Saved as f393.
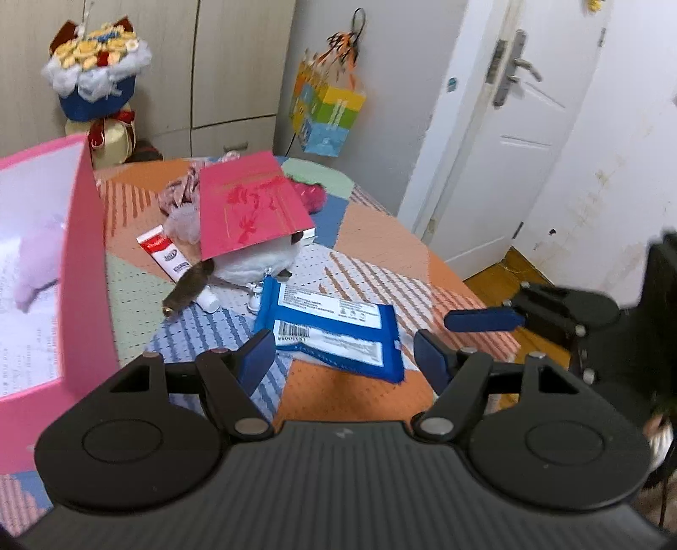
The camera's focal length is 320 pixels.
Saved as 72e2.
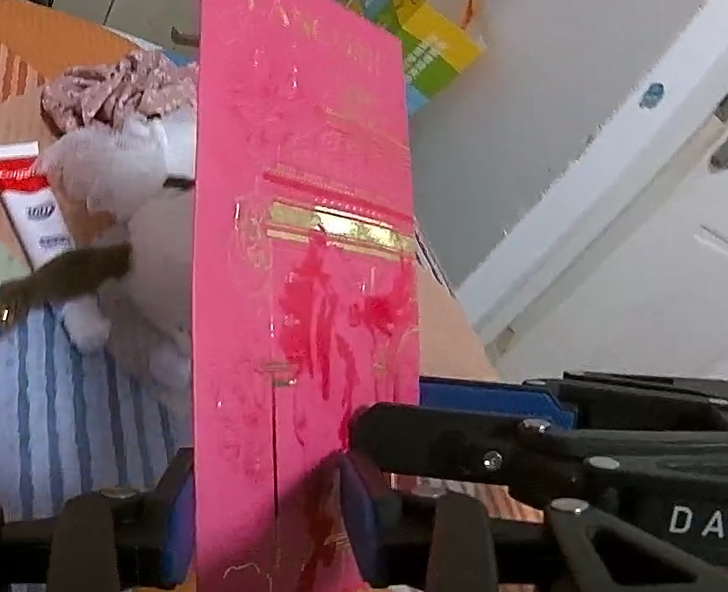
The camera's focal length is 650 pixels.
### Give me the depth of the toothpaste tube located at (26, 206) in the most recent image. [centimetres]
28.0

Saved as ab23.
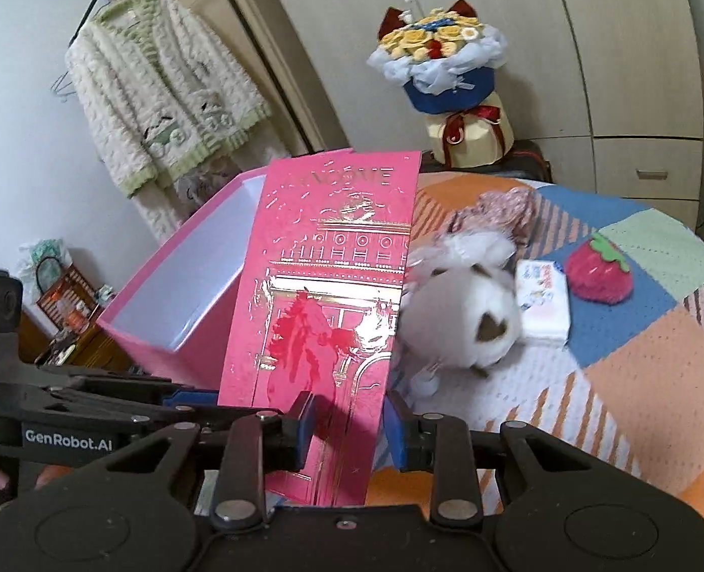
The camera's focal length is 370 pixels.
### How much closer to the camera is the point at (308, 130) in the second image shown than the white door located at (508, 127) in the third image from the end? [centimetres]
58.3

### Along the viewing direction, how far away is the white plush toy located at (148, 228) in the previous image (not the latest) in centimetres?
26.3

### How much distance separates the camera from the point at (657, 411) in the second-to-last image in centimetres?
19.5

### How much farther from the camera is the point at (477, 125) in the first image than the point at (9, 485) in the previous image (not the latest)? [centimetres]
47.3

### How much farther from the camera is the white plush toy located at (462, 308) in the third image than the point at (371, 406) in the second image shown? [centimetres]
6.5

